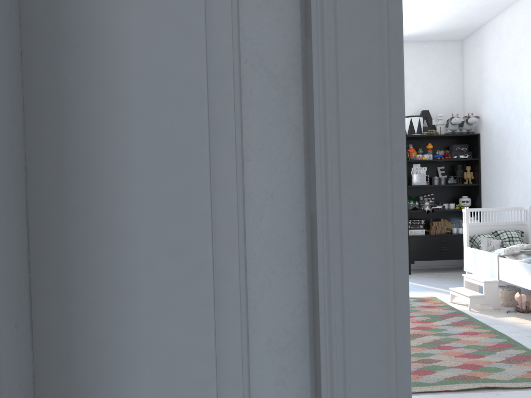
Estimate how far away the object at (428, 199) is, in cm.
579.8
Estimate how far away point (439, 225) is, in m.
5.720
